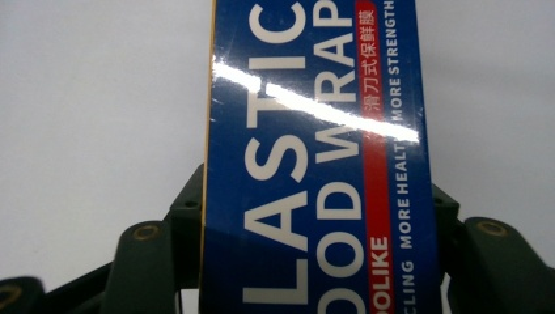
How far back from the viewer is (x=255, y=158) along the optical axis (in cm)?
7.2

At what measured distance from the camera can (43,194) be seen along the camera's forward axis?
6.11 inches

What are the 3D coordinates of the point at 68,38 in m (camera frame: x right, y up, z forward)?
(-0.127, 0.072, 0.173)

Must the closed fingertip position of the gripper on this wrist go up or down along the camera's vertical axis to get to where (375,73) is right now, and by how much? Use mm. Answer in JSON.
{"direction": "up", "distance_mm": 28}

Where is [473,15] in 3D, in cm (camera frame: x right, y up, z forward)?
(10.5, 7.6, 15.2)

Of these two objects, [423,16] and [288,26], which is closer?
[288,26]

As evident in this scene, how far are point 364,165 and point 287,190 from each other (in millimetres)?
20

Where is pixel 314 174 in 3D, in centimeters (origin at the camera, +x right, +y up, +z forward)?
(0.9, -0.4, 7.0)

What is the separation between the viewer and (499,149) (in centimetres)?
14.0

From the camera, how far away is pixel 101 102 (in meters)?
0.162

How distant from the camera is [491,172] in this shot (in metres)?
0.139

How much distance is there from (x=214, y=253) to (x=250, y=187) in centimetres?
1.8

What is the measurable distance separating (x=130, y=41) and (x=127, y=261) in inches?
5.96

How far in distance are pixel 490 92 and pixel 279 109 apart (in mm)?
132

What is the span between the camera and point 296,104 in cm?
7.3

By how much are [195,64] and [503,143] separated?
167 mm

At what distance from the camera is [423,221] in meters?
0.067

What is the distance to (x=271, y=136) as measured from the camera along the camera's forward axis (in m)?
0.072

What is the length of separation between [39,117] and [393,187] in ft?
0.638

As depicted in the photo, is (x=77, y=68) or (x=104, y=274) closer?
(x=104, y=274)

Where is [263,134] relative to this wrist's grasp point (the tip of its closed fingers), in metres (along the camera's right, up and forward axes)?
(-0.012, 0.012, -0.040)

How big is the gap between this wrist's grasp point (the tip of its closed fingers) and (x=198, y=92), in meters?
0.082

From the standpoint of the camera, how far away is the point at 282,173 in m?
0.071

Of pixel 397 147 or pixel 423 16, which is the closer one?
pixel 397 147

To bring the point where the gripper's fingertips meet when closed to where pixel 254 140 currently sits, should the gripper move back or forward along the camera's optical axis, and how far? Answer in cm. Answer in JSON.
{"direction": "back", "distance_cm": 4.0}
